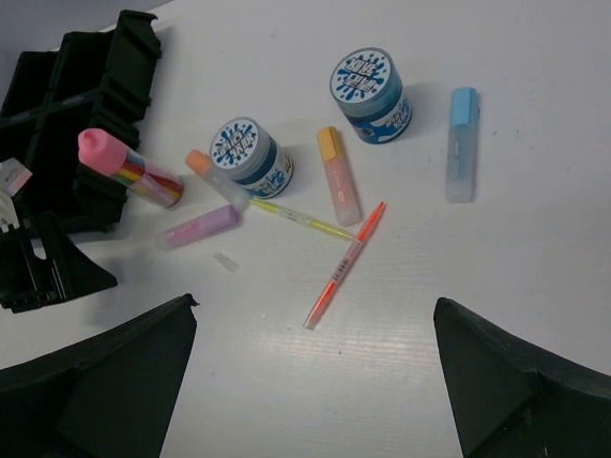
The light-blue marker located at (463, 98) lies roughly 32.7 cm from the fingertips.
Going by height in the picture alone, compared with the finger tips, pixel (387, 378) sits lower.
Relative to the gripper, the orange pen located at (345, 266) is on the right.
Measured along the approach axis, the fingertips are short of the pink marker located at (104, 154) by 27.9 cm.
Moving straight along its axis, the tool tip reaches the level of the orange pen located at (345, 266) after 17.3 cm.
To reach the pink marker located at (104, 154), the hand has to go left.
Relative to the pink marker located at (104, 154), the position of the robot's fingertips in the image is lower.
